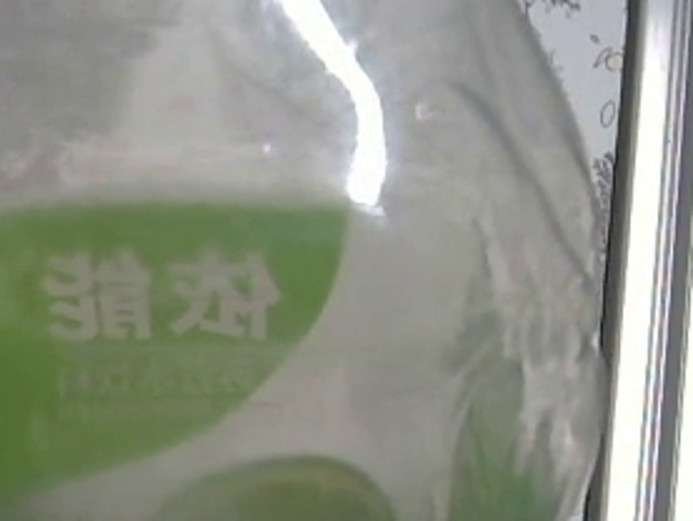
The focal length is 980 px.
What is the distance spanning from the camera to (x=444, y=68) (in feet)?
1.06

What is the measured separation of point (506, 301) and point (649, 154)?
0.07 m

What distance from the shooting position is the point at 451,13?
1.088 ft

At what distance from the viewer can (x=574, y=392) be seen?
1.002 ft

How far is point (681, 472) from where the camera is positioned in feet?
0.98

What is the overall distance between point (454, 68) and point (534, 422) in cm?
11.2

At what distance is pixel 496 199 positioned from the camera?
1.025 ft

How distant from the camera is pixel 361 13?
1.065 feet

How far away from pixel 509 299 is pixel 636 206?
50 mm

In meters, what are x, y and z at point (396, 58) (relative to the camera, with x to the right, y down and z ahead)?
(0.014, -0.061, 0.321)

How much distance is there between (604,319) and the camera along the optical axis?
0.31 m

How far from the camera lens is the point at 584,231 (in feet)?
1.04

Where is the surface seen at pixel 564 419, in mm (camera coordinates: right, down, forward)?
(64, 48, 303)
